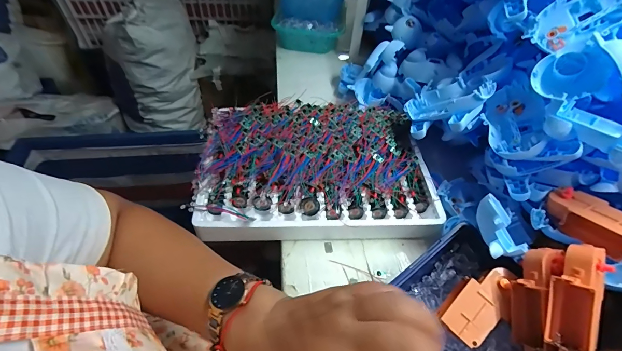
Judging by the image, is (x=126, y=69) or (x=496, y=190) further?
(x=126, y=69)

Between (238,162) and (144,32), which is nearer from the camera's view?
(238,162)

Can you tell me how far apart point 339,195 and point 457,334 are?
21.6cm

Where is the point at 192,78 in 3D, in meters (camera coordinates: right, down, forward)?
(-0.415, -0.340, 1.082)

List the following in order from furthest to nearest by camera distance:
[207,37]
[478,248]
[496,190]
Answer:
[207,37] > [496,190] > [478,248]

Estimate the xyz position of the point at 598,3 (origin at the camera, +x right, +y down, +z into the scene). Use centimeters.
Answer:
(34.4, -20.5, 36.9)

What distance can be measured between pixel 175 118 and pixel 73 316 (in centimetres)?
106.5

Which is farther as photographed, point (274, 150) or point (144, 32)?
point (144, 32)

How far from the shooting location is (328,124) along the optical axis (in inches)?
20.08

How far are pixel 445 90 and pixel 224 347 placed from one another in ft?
1.482

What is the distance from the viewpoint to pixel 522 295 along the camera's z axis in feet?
1.026

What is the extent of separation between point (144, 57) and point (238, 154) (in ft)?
2.233

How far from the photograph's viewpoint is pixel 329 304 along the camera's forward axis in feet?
0.666

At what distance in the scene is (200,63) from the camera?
110.8 cm

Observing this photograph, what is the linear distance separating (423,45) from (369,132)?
246mm

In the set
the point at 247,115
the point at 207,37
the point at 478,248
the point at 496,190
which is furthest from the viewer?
the point at 207,37

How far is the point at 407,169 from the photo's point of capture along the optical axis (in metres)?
0.474

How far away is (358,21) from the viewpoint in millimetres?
713

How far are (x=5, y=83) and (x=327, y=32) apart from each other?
1.244m

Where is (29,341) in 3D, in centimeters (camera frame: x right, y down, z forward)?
(-14.7, 8.7, 16.1)

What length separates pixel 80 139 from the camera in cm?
94.8

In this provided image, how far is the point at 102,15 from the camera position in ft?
4.053

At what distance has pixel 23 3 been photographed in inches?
48.90
